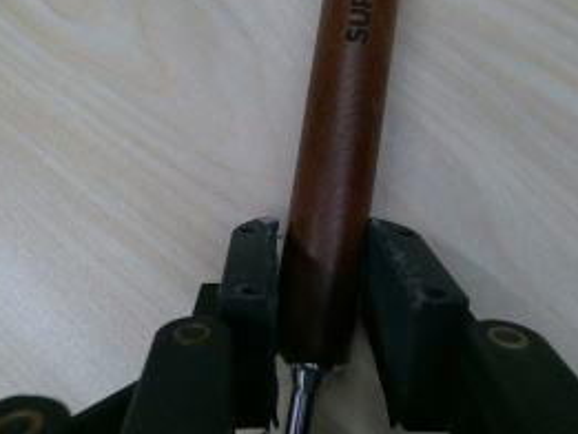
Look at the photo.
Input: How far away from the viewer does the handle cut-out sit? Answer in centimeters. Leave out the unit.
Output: Not in view
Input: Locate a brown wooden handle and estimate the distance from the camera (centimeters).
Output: (342, 122), 8.9 centimeters
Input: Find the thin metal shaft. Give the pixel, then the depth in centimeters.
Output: (300, 421), 8.2 centimeters
